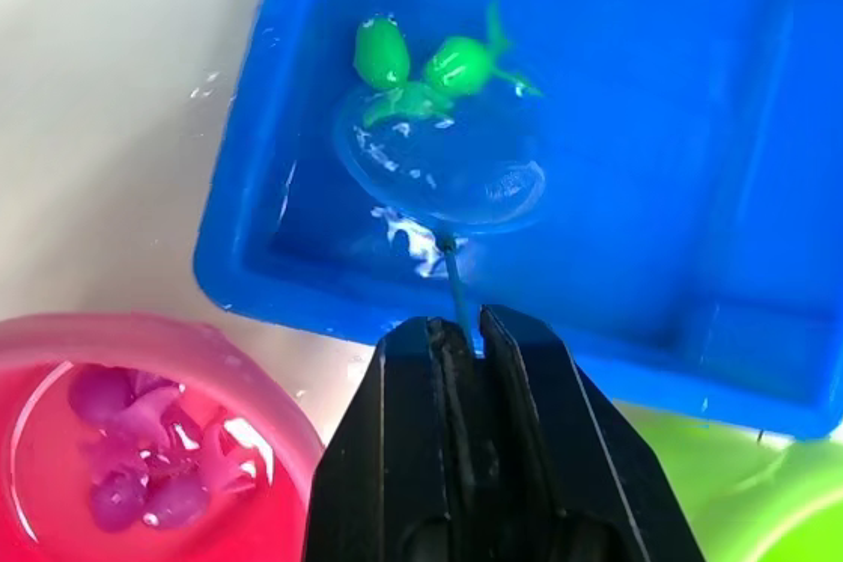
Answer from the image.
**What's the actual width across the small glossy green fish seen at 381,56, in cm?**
About 1.7 cm.

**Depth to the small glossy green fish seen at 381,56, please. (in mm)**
About 178 mm.

